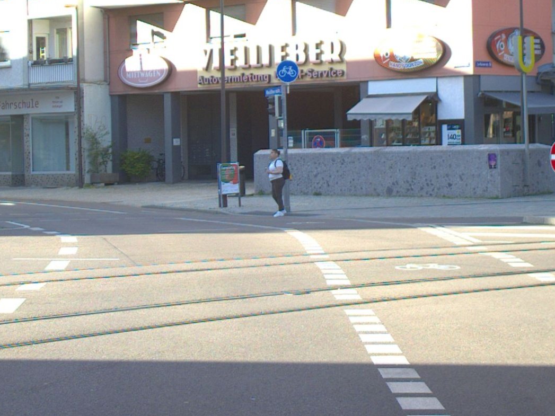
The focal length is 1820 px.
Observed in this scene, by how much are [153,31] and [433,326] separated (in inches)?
2227

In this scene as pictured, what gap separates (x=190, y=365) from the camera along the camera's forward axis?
42.0 ft

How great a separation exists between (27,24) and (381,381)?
64.0 metres

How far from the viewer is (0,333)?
14.9 meters

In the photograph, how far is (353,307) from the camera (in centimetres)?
1687

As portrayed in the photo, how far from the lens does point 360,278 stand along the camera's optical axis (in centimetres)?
2016

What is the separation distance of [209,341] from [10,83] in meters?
62.3

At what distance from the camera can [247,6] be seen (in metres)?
67.4

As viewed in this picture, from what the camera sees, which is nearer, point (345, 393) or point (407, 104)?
point (345, 393)

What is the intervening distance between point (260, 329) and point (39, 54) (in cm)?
6004

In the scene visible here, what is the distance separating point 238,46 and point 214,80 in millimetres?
1722

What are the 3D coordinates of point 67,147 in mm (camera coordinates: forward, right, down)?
(73852, -8590, -2456)

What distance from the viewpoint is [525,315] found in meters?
16.1

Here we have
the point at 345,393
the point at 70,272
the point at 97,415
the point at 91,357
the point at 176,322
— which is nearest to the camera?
the point at 97,415

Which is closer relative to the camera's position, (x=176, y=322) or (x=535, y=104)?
(x=176, y=322)

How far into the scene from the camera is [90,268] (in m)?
22.7

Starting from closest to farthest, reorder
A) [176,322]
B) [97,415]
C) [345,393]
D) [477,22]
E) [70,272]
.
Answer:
[97,415]
[345,393]
[176,322]
[70,272]
[477,22]

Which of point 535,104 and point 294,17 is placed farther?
point 294,17

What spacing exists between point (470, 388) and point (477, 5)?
48.9 metres

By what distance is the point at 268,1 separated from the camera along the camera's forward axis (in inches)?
2612

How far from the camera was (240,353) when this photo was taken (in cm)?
1339

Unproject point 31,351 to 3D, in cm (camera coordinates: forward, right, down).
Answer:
(1362, -185, 107)

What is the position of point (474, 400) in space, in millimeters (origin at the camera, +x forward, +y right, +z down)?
(11060, 1191, 1159)
